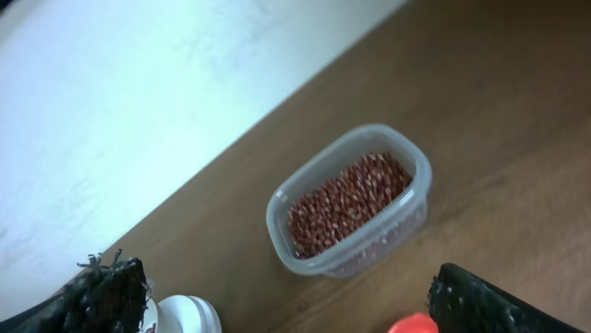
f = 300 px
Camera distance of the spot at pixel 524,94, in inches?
12.6
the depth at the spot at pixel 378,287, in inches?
11.2
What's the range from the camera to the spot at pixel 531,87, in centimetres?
32.1
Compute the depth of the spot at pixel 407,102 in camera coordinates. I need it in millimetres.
415
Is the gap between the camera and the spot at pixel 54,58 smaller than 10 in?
no
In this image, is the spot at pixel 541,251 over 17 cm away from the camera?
yes
